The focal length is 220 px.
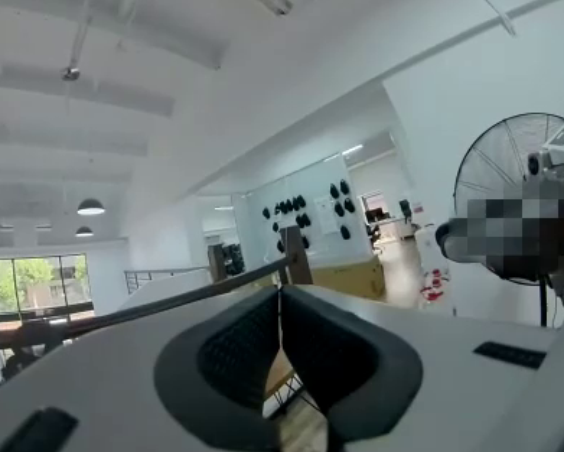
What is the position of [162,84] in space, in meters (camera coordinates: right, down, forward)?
(-1.830, -2.063, 2.560)

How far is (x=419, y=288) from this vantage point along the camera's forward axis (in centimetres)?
275.2

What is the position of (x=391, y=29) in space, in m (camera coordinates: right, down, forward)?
(0.842, -1.398, 1.099)

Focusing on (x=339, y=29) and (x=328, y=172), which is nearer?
(x=339, y=29)

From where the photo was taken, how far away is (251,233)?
4903mm

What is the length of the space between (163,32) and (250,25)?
1.042m

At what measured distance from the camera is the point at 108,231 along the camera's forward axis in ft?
18.737

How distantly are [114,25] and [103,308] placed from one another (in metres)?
7.614

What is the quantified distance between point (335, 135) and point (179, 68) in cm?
271.7

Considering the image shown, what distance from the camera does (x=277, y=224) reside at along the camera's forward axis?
14.850 feet

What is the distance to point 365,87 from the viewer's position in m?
1.396

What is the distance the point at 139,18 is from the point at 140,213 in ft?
13.518

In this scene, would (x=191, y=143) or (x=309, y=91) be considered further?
(x=191, y=143)

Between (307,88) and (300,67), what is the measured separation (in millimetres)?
254

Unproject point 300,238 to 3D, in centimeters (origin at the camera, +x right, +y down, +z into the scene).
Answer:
(17.7, 12.5, 207.9)

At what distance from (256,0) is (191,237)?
3639 millimetres

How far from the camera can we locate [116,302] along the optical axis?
6076mm

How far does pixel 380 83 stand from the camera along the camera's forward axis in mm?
1346

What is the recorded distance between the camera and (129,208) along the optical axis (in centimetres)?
491.7

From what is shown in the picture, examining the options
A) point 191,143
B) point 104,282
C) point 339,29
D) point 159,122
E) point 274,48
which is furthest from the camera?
point 104,282

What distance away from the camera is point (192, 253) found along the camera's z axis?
374.7 cm

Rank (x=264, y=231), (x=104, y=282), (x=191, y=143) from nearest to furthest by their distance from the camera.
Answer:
(x=191, y=143) → (x=264, y=231) → (x=104, y=282)

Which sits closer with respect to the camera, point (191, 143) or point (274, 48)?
point (274, 48)
